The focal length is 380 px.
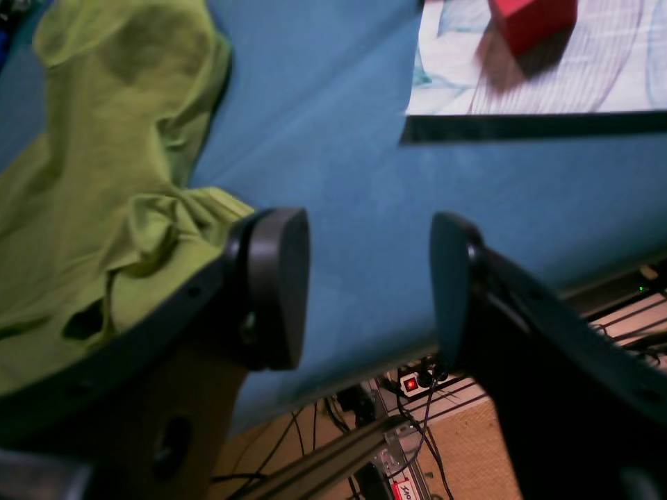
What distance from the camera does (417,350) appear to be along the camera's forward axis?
0.201 metres

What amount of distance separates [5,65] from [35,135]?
0.690 feet

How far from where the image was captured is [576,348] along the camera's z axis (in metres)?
0.058

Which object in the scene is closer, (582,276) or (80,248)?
(582,276)

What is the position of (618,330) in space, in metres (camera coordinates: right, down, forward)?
(0.558, 0.159, 0.698)

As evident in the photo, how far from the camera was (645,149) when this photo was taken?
155 millimetres

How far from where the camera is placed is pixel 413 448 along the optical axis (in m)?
0.872

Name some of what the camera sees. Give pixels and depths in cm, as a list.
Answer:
- t-shirt (81,194): 37.2 cm

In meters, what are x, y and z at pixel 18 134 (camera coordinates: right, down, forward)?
(-0.388, -0.143, 0.501)

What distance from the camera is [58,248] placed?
1.208ft

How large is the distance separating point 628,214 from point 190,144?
290mm

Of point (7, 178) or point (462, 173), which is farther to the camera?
point (7, 178)

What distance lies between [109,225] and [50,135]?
155mm

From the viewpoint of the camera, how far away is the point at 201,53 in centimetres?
31.1

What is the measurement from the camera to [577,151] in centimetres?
16.8

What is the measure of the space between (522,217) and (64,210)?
405 mm

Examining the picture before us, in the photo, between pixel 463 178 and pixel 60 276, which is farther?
pixel 60 276

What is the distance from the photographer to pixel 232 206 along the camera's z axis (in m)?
0.261
